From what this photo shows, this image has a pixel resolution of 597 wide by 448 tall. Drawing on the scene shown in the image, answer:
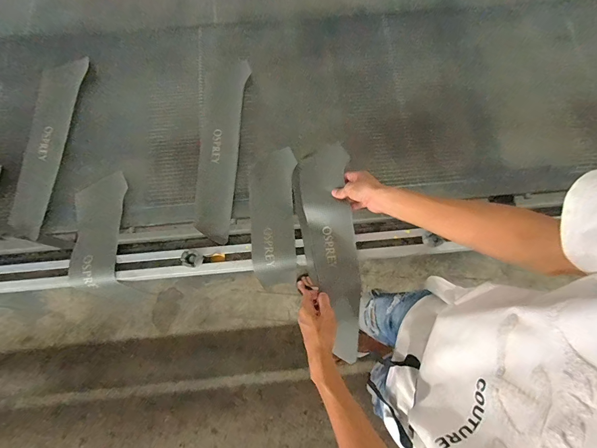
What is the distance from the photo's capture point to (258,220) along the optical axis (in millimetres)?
683

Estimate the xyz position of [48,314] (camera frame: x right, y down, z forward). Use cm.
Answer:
(-106.9, 38.5, 132.6)

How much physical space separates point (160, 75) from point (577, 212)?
843 millimetres

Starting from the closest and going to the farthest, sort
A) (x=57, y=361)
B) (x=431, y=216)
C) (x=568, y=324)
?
(x=568, y=324)
(x=431, y=216)
(x=57, y=361)

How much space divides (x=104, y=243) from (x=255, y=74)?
0.531 metres

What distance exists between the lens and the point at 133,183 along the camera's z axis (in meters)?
0.723

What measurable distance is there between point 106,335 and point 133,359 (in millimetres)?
166

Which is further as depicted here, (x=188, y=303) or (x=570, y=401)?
(x=188, y=303)

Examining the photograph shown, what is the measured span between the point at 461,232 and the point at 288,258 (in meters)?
0.325

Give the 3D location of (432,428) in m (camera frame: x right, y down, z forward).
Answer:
(0.165, 0.251, 0.381)

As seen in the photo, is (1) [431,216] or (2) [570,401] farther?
(1) [431,216]

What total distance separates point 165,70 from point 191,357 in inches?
43.35

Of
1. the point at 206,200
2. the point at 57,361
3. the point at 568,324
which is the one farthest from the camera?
the point at 57,361

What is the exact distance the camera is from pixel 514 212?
411mm

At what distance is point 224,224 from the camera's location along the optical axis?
2.257 feet

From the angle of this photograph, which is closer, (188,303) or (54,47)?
(54,47)

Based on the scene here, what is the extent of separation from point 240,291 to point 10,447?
1132 millimetres

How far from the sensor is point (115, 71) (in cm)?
76.4

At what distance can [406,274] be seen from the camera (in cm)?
142.6

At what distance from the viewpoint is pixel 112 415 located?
1.274 meters

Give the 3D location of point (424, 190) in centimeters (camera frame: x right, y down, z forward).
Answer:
(29.6, -7.8, 72.5)

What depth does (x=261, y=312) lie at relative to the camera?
1.361 metres

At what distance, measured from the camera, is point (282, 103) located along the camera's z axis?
762 mm
